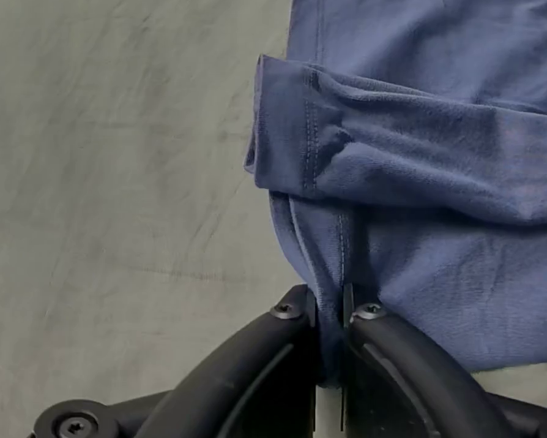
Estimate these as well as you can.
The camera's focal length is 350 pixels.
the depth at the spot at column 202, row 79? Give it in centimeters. 17.3 cm
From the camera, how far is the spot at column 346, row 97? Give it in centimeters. 13.7 cm
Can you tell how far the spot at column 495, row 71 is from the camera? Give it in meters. 0.147 m
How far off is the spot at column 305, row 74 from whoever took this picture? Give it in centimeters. 14.1 cm
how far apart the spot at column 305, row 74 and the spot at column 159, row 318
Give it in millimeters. 119 mm
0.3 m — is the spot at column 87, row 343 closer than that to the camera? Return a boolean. true
